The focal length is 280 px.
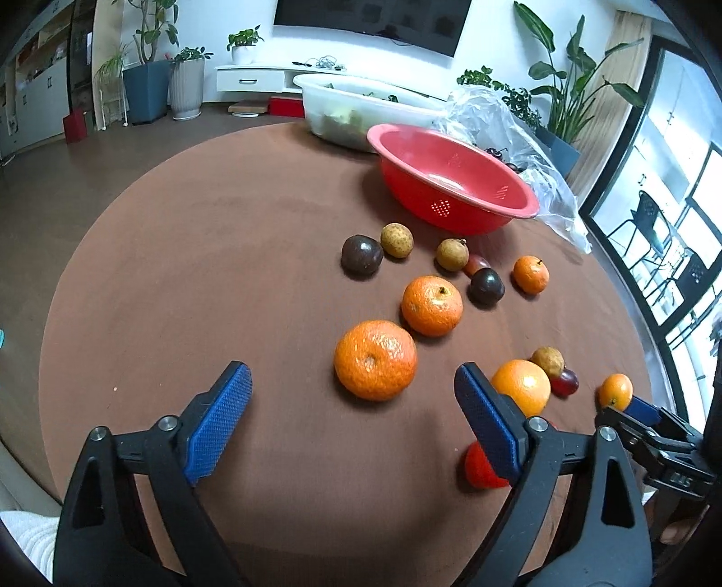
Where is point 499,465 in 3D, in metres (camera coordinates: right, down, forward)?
(0.045, 0.055, 0.065)

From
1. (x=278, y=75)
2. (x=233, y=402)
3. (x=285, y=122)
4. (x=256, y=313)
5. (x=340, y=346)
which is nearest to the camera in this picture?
(x=233, y=402)

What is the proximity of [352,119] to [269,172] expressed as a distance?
0.417 ft

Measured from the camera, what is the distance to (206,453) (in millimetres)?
66

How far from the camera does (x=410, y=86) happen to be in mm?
1526

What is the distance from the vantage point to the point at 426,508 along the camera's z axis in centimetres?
10.4

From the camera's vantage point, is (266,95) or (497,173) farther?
(266,95)

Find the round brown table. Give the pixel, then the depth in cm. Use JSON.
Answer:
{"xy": [190, 271], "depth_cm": 17.0}

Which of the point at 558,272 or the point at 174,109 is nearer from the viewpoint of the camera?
the point at 558,272

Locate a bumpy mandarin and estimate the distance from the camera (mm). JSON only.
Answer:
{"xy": [374, 359], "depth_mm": 122}

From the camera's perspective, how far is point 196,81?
4.561 feet

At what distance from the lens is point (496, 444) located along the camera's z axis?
0.071 metres

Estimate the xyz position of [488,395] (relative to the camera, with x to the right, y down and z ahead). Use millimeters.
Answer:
(48, 37, 85)

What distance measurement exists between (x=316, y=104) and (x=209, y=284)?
28.0 centimetres

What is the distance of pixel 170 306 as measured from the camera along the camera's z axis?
0.149 m

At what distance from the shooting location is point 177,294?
0.156m

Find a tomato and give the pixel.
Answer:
[481,464]

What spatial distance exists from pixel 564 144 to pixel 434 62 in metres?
1.162

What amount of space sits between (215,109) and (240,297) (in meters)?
2.472
